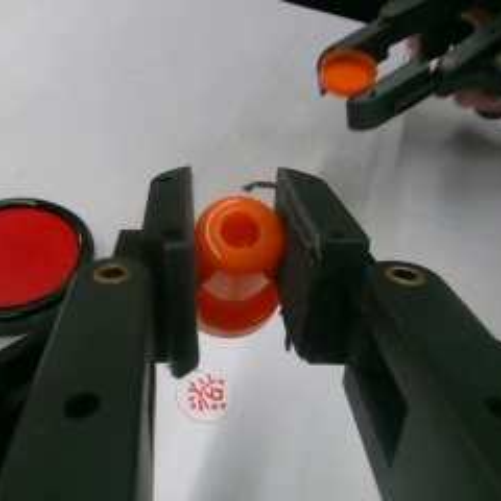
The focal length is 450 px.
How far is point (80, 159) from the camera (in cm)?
25.9
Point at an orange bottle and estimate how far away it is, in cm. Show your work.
Pixel: (241, 234)
Edges: (240, 197), (240, 335)
Size in the image = 335 − 197 = 138 px
True size ≈ 3.1 cm
Depth = focal length × true size / size in the image = 450 × 3.1 / 138 = 10.1 cm
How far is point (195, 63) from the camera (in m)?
0.345
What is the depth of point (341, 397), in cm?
18.5
